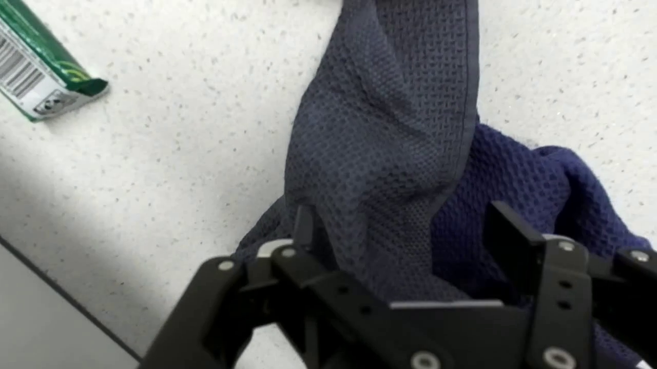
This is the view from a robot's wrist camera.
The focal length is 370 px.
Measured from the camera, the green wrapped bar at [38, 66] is 211 millimeters away.
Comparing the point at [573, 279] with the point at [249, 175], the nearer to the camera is the point at [573, 279].
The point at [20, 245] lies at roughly 291 millimeters from the camera.
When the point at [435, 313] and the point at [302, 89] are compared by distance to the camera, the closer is the point at [435, 313].
